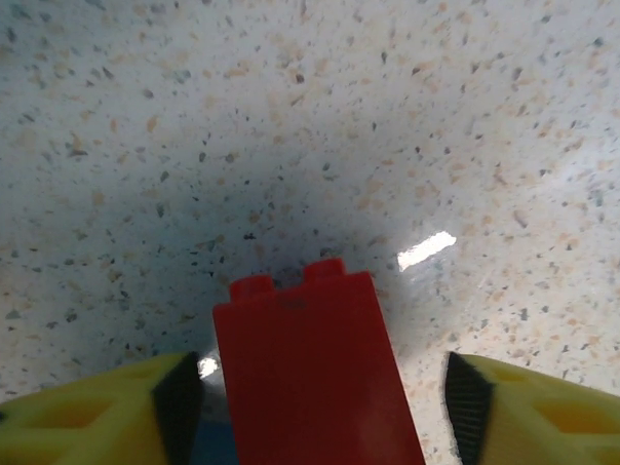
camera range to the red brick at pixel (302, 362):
7.4 cm.
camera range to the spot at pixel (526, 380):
7.3 cm.
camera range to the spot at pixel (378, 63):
9.8 cm.
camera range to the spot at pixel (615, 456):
5.6 cm.
